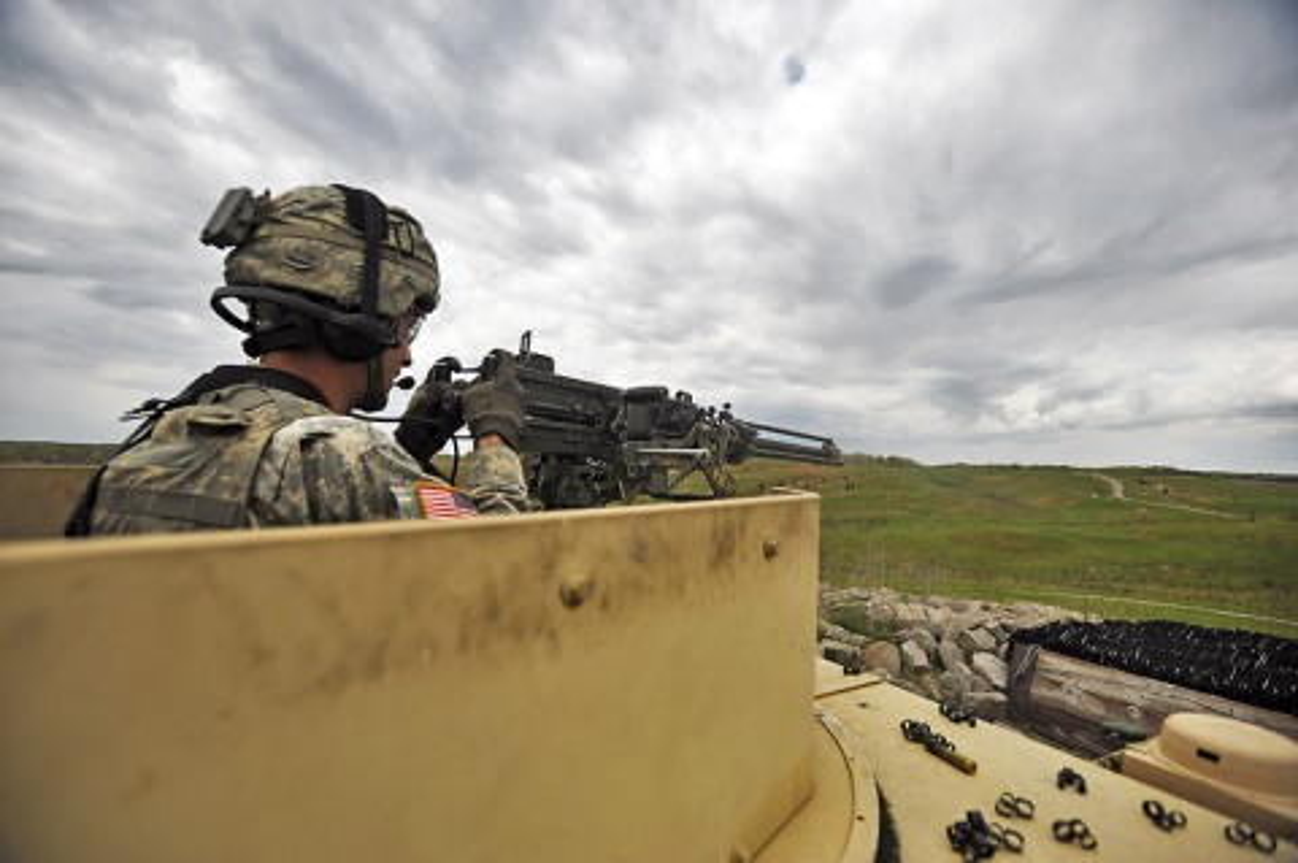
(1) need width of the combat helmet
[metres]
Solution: roughly 0.216 metres
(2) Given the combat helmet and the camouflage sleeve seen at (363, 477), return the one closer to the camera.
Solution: the camouflage sleeve
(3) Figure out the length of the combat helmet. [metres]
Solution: roughly 0.336 metres
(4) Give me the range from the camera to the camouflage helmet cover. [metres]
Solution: roughly 1.077 metres
